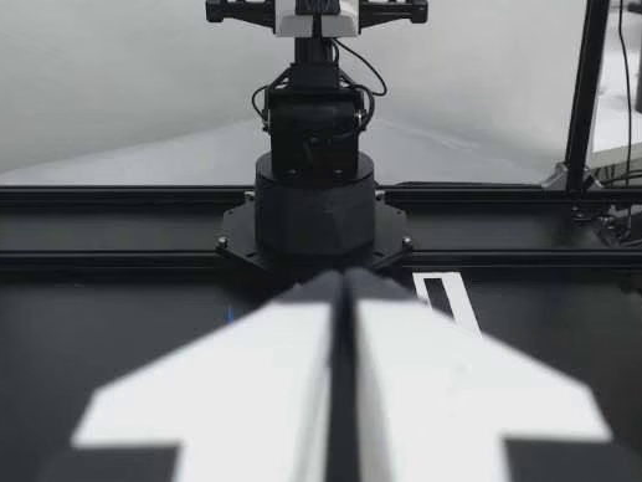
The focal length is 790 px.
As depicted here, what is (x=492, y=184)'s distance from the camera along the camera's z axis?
915mm

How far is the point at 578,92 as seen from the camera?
0.89 meters

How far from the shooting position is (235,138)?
41.39 inches

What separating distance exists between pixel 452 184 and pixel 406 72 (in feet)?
0.52

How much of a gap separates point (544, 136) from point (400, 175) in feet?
0.60

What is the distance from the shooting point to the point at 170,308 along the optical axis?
70.2 cm

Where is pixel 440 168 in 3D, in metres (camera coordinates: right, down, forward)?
(0.150, -0.092, 0.995)

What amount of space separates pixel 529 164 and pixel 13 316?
0.61 m

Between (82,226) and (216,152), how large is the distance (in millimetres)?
235

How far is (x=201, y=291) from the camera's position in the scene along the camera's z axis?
28.57 inches

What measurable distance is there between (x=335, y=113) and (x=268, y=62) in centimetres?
42.5

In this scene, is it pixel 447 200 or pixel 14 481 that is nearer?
pixel 14 481

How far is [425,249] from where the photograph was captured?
0.76 meters

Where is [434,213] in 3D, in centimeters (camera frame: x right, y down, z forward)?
(12.4, -3.1, 86.9)

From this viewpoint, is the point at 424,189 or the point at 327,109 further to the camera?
the point at 424,189

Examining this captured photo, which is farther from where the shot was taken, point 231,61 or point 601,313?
point 231,61

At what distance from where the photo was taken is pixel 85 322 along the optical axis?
2.245 ft

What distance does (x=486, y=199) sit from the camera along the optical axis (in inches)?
35.16

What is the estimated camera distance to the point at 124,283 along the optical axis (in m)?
0.74

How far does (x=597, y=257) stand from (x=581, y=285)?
49 millimetres

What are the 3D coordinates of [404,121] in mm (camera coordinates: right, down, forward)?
(106, -152, 1005)
